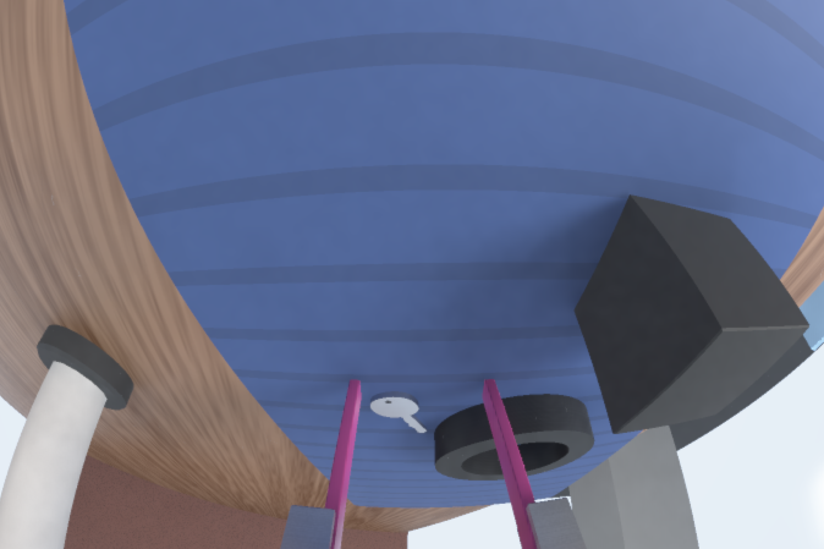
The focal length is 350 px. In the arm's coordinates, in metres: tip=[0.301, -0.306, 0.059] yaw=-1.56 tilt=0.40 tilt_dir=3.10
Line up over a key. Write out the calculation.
Key: pixel (397, 407)
Spot straight below the gripper: (422, 383)
Gap right in the picture ≈ -0.013 m
Gap up in the picture ≈ -0.024 m
Picture right, in the arm's axes = (cos(yaw), sin(yaw)) = (cos(-1.56), sin(-1.56)) = (0.011, -1.000)
Picture up, in the arm's axes = (-sin(yaw), cos(yaw)) = (1.000, 0.011)
Move = gap right * picture right + gap up * picture up = -0.013 * (0.011, -1.000) + (-0.024) * (1.000, 0.011) = (-0.024, 0.013) m
Goal = tip + move = (0.301, -0.306) + (-0.024, 0.013) = (0.277, -0.293) m
Distance to move = sqrt((-0.024)^2 + 0.013^2) = 0.027 m
Lined up to begin with (within 0.02 m)? 0.027 >= 0.02, so no
